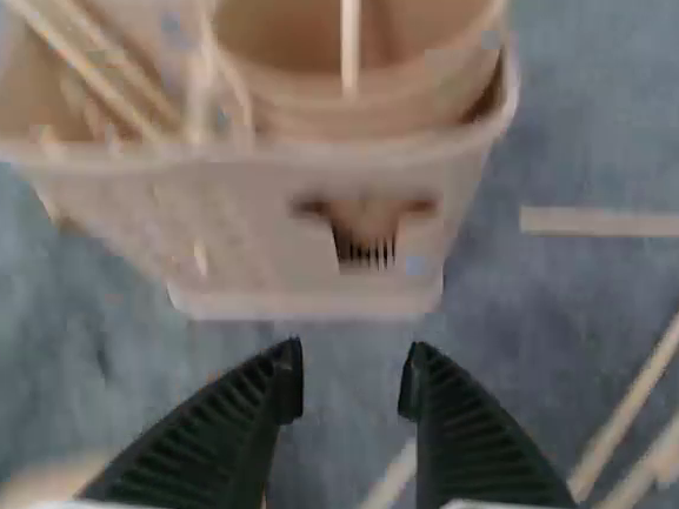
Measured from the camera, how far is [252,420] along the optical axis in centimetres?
10.1

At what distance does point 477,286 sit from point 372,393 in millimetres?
74

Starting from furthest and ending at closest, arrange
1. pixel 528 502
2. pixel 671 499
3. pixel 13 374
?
pixel 13 374
pixel 671 499
pixel 528 502

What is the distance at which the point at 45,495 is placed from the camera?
0.24 m

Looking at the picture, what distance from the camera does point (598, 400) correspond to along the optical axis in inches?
9.42

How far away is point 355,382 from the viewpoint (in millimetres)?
253

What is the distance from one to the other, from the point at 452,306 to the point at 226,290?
112mm

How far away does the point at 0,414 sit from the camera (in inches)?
10.26

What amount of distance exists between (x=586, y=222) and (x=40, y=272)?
0.29 m

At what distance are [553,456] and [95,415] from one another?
0.699ft

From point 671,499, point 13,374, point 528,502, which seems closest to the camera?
point 528,502

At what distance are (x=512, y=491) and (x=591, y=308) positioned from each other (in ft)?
0.64

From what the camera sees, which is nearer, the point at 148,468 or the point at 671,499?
the point at 148,468

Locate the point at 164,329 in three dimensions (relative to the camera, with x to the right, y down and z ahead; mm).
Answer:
(-89, 38, 271)

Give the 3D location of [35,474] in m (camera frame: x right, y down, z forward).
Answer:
(-0.141, 0.102, 0.247)

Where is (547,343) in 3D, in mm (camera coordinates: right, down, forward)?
(98, 42, 250)

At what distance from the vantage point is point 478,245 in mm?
273

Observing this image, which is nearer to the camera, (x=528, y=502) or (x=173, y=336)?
(x=528, y=502)

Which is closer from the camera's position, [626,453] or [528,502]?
[528,502]

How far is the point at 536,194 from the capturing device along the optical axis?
28.0 cm

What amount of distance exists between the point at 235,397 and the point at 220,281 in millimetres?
148

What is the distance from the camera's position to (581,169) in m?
0.28

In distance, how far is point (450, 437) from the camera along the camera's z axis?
3.72 inches
